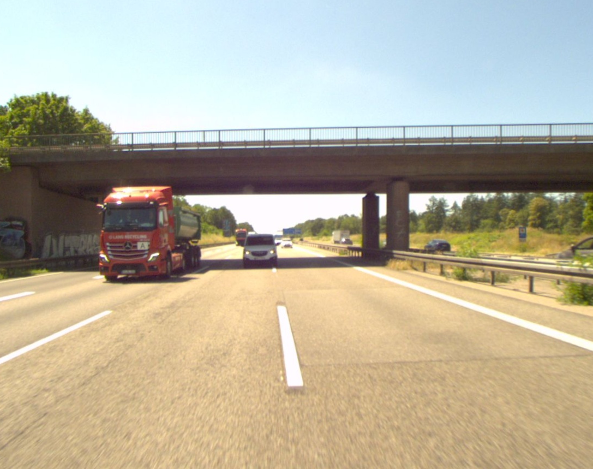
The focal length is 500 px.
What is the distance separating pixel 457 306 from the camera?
11.5 meters

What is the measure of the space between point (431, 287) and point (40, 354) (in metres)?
11.3

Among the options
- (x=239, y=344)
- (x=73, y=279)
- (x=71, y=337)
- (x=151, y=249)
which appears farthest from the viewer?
(x=73, y=279)

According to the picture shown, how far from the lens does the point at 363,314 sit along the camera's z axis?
10.5 m

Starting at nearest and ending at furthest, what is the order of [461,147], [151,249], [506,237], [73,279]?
[151,249], [73,279], [461,147], [506,237]

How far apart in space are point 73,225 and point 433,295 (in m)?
28.2

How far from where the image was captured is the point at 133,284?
18619mm

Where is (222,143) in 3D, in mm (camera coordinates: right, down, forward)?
(-4174, -4985, 27406)

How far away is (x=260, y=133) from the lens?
26439mm

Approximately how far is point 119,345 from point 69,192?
3071 centimetres

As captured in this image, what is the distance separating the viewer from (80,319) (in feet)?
35.5

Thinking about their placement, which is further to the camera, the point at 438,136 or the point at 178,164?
the point at 178,164

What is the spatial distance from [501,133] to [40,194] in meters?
25.9

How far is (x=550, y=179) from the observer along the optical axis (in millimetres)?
33976

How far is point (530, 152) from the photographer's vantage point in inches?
1007

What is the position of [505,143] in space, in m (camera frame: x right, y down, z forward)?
(11.18, -4.83, 27.33)

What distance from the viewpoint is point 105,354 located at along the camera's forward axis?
23.5ft

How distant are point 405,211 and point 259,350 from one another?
2170 centimetres

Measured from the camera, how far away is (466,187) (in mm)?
35016

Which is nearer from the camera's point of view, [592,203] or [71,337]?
[71,337]

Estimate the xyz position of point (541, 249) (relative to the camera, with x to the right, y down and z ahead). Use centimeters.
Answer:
(2765, 172, 5739)

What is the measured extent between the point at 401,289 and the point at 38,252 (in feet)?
74.5

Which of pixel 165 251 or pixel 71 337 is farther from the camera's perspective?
pixel 165 251
